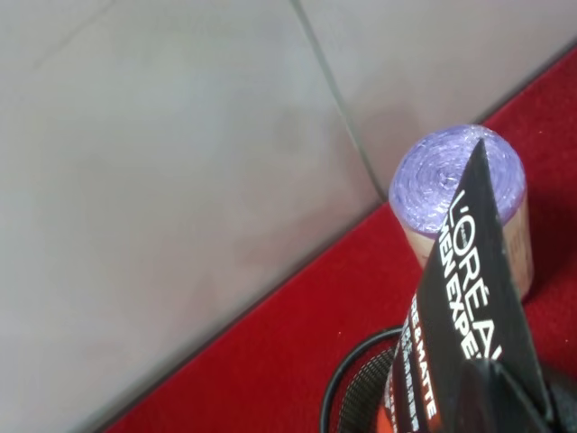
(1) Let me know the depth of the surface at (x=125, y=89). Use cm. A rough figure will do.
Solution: 24
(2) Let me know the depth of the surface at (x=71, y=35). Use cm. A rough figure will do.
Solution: 22
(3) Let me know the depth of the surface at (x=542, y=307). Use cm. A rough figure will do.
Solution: 31
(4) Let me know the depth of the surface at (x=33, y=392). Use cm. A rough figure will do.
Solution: 33
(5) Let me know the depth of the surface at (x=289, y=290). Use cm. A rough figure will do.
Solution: 37
